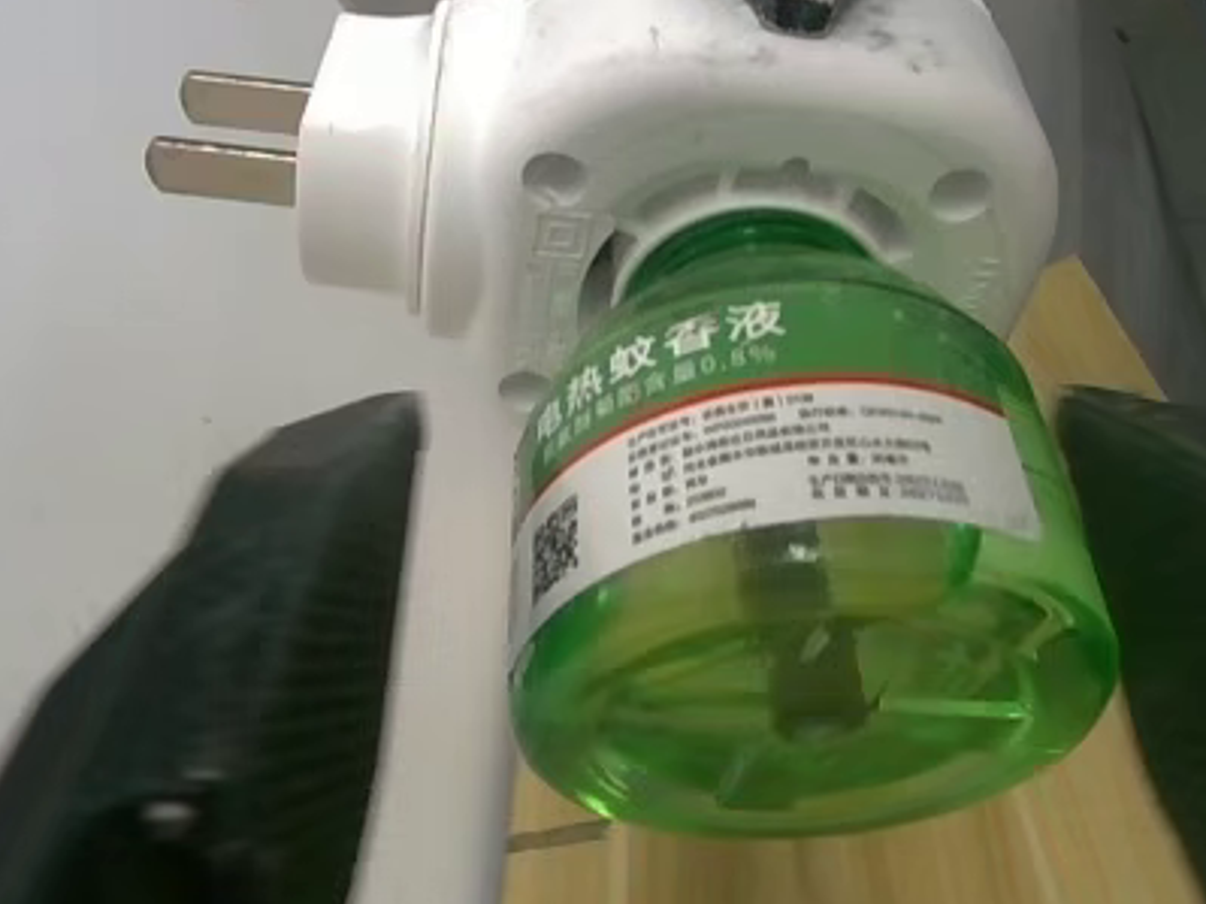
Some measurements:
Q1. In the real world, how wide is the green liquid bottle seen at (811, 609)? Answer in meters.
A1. 0.039 meters

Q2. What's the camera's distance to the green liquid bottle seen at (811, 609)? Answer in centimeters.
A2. 7.6 centimeters

